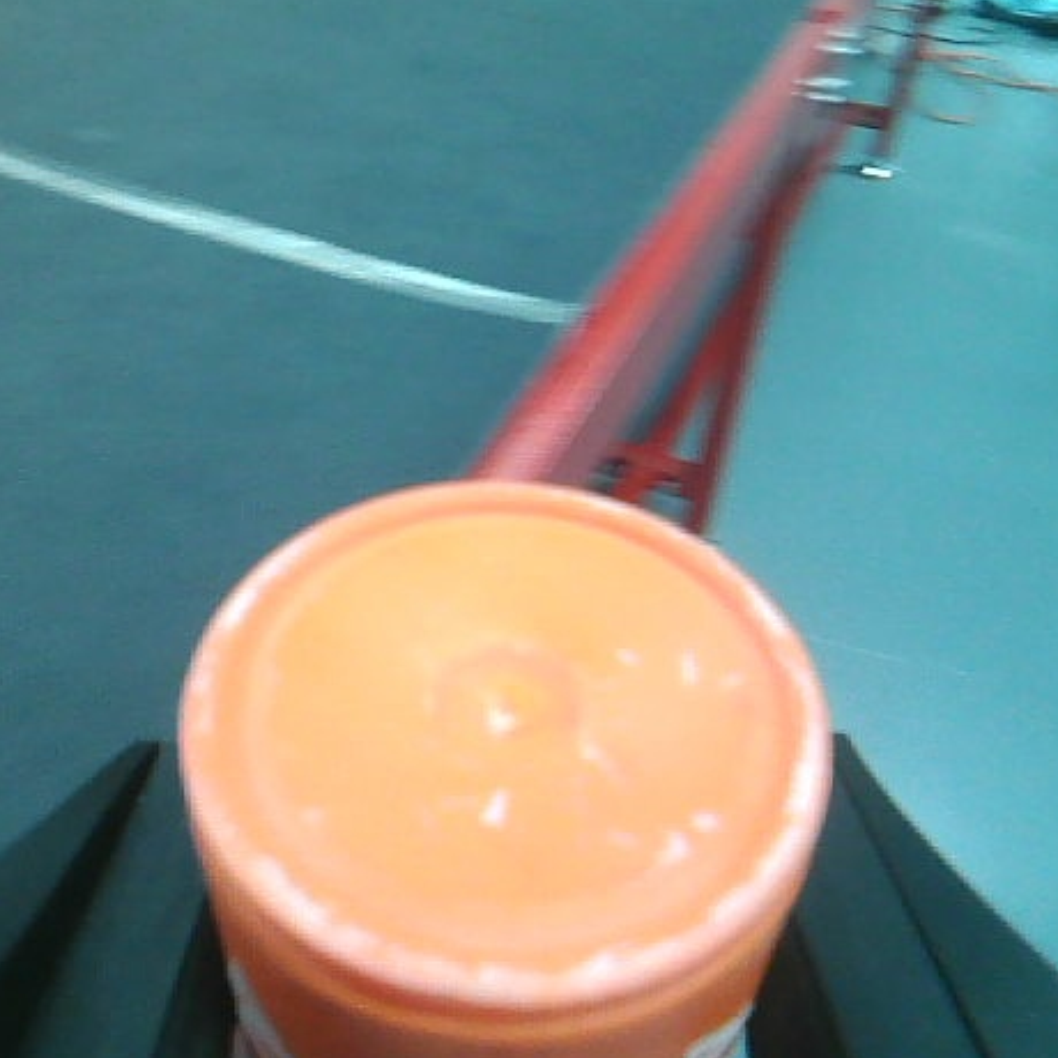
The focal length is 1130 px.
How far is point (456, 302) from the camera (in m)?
0.715
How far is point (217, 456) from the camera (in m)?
0.595
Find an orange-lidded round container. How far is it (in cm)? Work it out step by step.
Pixel: (504, 734)
Edge pixels: (187, 785), (826, 785)
Apparent size = 826 - 187 = 639 px
Actual size: about 4.7 cm
Depth = focal length * actual size / apparent size = 1130 * 4.7 / 639 = 8.3 cm
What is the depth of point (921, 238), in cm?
220.0
